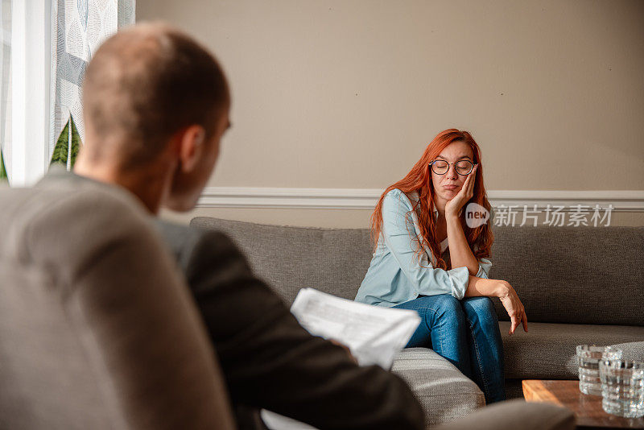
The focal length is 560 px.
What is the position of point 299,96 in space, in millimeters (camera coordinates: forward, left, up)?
(2979, 121, 626)

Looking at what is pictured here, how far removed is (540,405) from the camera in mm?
765

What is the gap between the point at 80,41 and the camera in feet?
7.22

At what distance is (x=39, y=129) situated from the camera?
6.83 feet

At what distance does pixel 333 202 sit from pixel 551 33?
1.39m

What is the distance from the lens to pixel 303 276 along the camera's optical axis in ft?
8.00

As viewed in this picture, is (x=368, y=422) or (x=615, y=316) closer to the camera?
(x=368, y=422)

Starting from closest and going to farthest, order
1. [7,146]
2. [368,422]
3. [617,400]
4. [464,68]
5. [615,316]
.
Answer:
[368,422] < [617,400] < [7,146] < [615,316] < [464,68]

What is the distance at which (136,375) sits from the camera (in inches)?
17.3

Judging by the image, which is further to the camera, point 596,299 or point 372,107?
point 372,107

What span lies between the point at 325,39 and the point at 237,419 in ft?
8.36

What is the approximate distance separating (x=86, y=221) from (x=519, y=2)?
2.91 meters

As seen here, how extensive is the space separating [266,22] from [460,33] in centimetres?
102

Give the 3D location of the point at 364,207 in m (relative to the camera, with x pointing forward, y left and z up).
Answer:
(2.95, -0.22, 0.04)

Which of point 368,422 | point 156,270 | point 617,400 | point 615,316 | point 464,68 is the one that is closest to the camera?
point 156,270

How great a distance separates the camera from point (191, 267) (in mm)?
574

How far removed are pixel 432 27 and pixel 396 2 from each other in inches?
9.0

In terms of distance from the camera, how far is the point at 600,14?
2832 millimetres

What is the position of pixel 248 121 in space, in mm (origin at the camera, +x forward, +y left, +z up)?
(3031, 395, 503)

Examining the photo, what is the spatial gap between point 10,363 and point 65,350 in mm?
94

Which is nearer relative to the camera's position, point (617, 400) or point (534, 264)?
point (617, 400)

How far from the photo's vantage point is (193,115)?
64 centimetres

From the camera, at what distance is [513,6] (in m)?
2.86
